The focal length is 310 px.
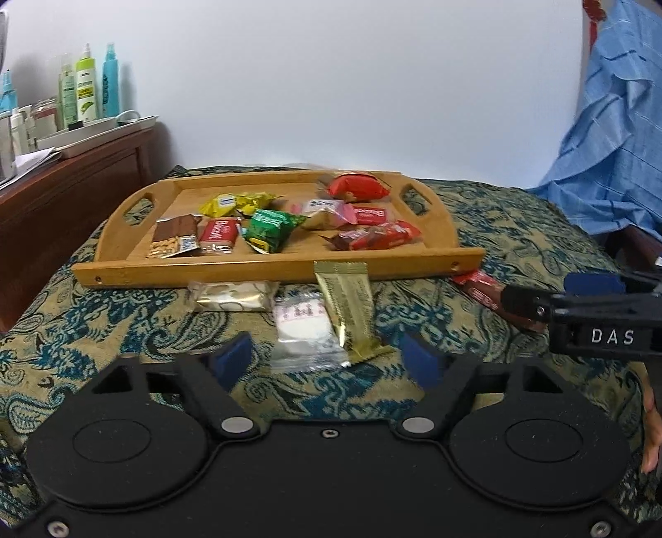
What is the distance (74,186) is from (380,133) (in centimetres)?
57.6

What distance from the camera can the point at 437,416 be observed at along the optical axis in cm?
6.2

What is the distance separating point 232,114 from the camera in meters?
0.58

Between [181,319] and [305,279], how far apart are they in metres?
0.10

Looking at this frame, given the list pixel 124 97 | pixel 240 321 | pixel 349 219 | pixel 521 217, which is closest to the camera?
pixel 240 321

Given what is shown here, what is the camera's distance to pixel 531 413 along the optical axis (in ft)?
0.18

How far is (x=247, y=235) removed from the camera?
25.9 centimetres

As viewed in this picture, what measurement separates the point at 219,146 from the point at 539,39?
804 mm

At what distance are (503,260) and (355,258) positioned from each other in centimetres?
17.7

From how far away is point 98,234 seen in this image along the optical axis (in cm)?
34.1

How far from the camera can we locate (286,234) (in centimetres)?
26.9

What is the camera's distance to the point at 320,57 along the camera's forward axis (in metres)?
0.52

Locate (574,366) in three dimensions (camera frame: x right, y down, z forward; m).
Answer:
(0.188, 0.081, 0.172)

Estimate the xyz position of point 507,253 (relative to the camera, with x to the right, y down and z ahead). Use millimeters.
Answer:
(200, -9, 307)

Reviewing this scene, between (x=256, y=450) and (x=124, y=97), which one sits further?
(x=124, y=97)

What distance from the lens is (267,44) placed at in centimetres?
50.3

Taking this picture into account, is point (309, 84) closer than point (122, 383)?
No

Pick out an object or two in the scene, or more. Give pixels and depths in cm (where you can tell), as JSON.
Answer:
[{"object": "clear white packet", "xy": [308, 335]}, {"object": "wooden tray", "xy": [257, 271], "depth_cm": 22.9}, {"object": "dark red bar", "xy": [484, 294], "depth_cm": 22.7}, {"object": "pale packet", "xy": [232, 296], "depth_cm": 20.9}, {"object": "gold bar", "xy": [348, 306], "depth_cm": 19.8}, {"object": "wooden dresser", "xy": [70, 195], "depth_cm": 31.6}]
